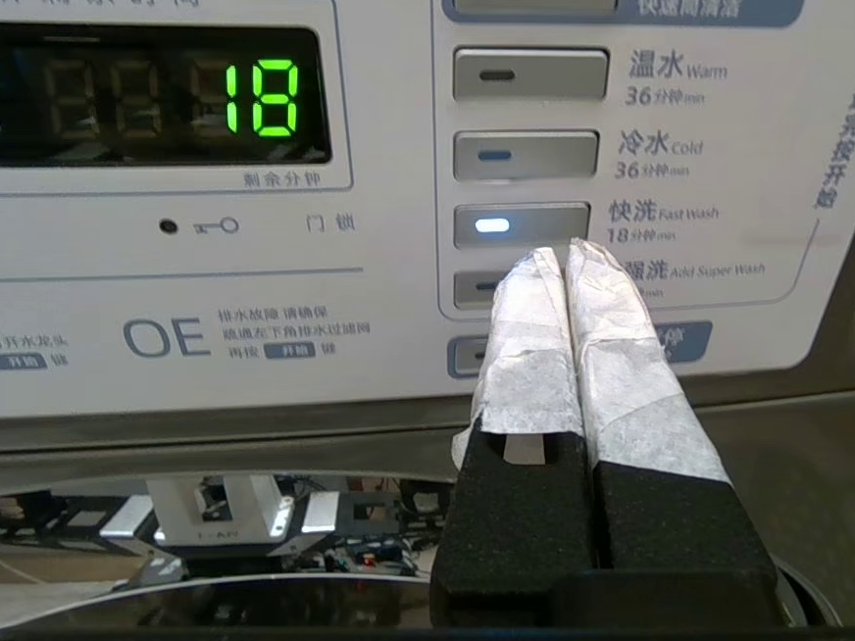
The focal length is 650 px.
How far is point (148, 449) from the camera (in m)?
0.162
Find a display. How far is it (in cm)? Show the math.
Location: (4, 93)
Opposite edges: (105, 26), (105, 165)
Apparent size = 165 − 26 = 139 px
Real size ≈ 2.6 cm
Distance = focal length × real size / apparent size = 650 × 2.6 / 139 = 12.2 cm
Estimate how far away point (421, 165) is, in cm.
13.0
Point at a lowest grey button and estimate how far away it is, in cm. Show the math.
Location: (549, 73)
Opposite edges: (454, 73), (606, 73)
Apparent size = 606 − 454 = 152 px
Real size ≈ 2.9 cm
Distance = focal length × real size / apparent size = 650 × 2.9 / 152 = 12.4 cm
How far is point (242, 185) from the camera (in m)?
0.128
